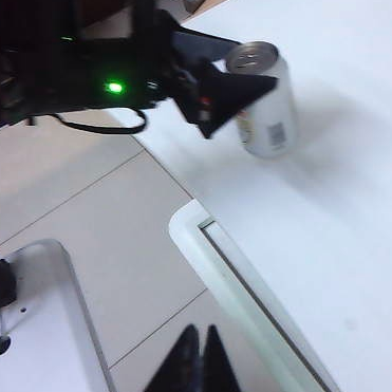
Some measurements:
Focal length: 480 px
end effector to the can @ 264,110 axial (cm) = 35.2
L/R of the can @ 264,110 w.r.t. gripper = right
